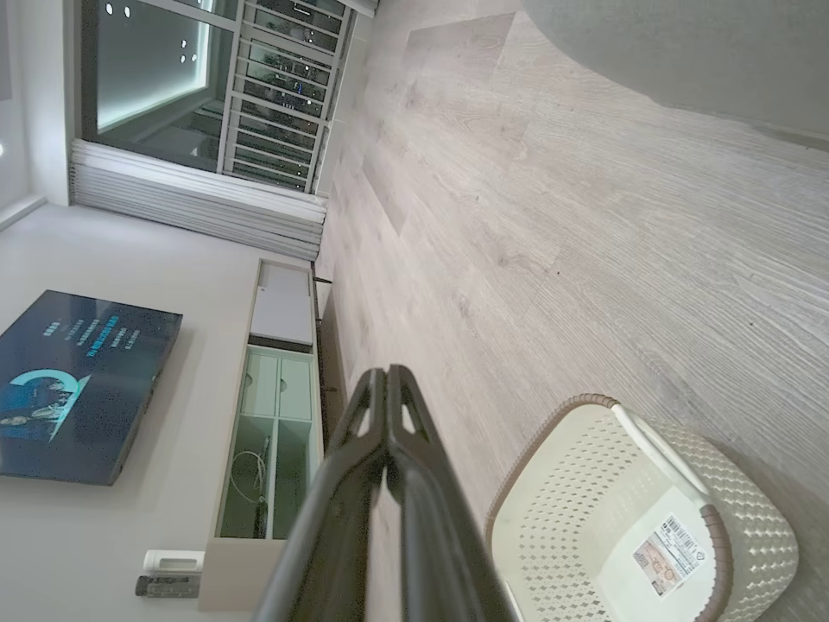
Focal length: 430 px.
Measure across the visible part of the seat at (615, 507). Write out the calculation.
True size: about 29.7 cm
Endpoints: (491, 507), (775, 507)
Apparent size = 775 - 491 = 284 px
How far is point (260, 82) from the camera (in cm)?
386.7
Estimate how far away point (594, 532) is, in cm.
57.0
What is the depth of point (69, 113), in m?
3.358
